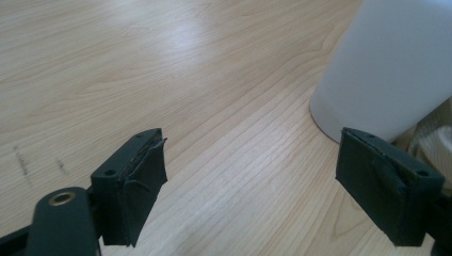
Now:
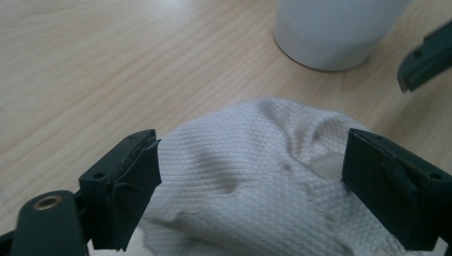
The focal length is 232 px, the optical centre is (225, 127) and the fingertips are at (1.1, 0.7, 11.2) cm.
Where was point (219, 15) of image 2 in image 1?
[261, 91]
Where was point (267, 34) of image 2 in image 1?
[305, 112]
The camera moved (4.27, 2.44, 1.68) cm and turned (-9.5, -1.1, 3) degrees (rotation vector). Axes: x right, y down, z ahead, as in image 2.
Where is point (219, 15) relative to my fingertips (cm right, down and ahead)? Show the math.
Match in image 1: (261, 91)
Lens distortion: small
Corrected for the turn = (261, 91) rotated by (9.5, 1.1, -3) degrees = (264, 48)
Parallax in x = 264 − 219 = 45 px
Pixels from centre = 264 − 225 = 39 px
Depth = (focal length × move right − pixels from centre × move ahead) ÷ parallax = (232 × 4.27 − 39 × 1.68) ÷ 45 = (990.64 − 65.52) ÷ 45 = 925.12 ÷ 45 = 20.6 cm
Right of the camera = (x − centre x) × depth ÷ focal length = (219 − 225) × 20.6 ÷ 232 = -0.5 cm
Down from the camera = (y − centre y) × depth ÷ focal length = (15 − 127) × 20.6 ÷ 232 = -9.9 cm
Offset = (right, down, depth) − fingertips = (-0.5, -9.9, 20.6) − (1.1, 0.7, 11.2) = (-1.6, -10.6, 9.4) cm
Between the fingers? no
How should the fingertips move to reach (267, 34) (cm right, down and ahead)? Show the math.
Match in image 1: (305, 112)
Lens distortion: small
Corrected for the turn = (305, 112) rotated by (9.5, 1.1, -3) degrees = (310, 68)
Parallax in x = 310 − 267 = 43 px
Pixels from centre = 310 − 225 = 85 px
Depth = (focal length × move right − pixels from centre × move ahead) ÷ parallax = (232 × 4.27 − 85 × 1.68) ÷ 43 = (990.64 − 142.8) ÷ 43 = 847.84 ÷ 43 = 19.7 cm
Right of the camera = (x − centre x) × depth ÷ focal length = (267 − 225) × 19.7 ÷ 232 = 3.6 cm
Down from the camera = (y − centre y) × depth ÷ focal length = (34 − 127) × 19.7 ÷ 232 = -7.9 cm
Offset = (right, down, depth) − fingertips = (3.6, -7.9, 19.7) − (1.1, 0.7, 11.2) = (2.5, -8.6, 8.5) cm
Between the fingers? no
